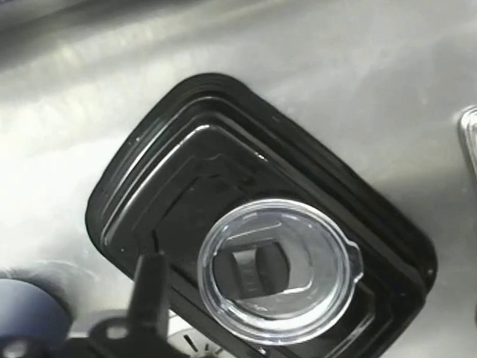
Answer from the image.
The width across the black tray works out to 141 millimeters.
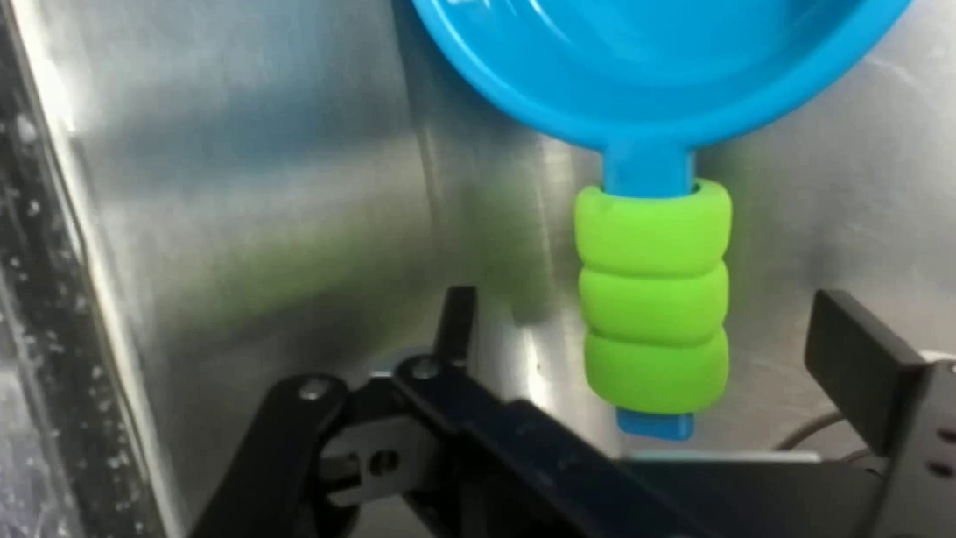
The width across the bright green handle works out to 34 millimeters.
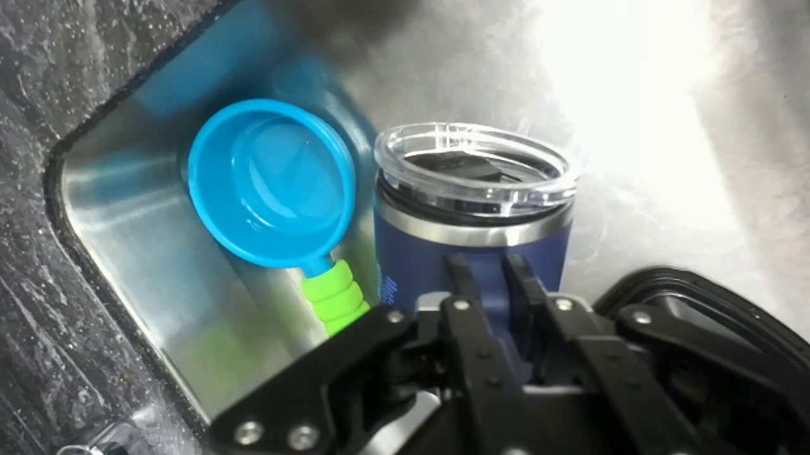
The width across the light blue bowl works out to 119 millimeters.
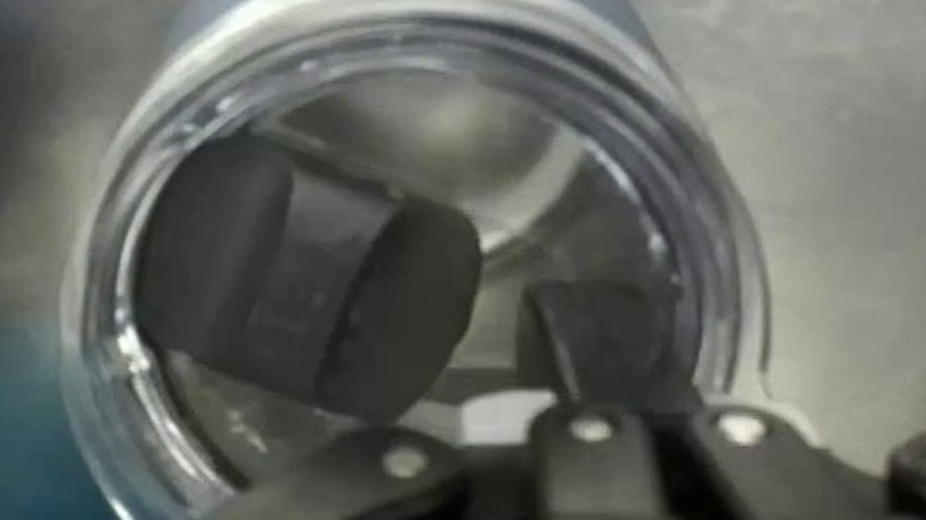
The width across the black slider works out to 29 millimeters.
